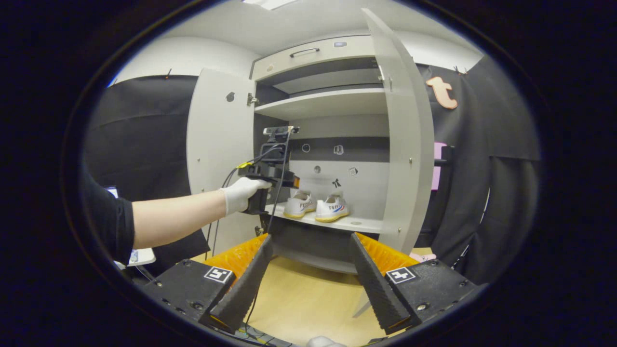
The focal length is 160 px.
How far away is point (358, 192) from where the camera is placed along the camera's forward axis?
65.4 centimetres

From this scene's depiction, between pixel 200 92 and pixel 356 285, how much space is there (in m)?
0.934

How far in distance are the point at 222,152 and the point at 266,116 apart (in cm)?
27.7

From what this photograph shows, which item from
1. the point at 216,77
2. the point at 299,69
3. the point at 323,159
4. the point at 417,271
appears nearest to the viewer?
the point at 417,271

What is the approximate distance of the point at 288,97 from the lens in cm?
70.2

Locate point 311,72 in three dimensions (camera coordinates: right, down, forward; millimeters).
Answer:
(5, -447, 452)

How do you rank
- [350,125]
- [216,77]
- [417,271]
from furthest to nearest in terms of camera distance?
[350,125] → [216,77] → [417,271]

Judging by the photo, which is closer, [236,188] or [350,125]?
[236,188]

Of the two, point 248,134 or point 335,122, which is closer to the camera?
point 248,134

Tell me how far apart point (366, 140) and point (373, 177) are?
180 mm

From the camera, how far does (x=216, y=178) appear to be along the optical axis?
41.7cm

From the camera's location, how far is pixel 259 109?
1.657 feet

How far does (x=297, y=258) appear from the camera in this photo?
1.670ft

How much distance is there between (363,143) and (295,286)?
28.24 inches

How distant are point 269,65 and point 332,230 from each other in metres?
0.882

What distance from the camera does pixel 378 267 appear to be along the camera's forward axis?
85mm

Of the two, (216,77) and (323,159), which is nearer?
(216,77)

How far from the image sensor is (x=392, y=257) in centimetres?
9.0

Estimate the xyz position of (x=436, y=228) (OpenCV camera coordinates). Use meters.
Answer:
(0.790, 0.359, 0.674)

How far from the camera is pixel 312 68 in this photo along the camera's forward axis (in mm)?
419

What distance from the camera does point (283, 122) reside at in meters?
0.696

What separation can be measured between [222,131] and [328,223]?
1.581 ft

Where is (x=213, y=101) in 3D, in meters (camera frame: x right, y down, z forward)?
(-0.301, -0.267, 0.358)
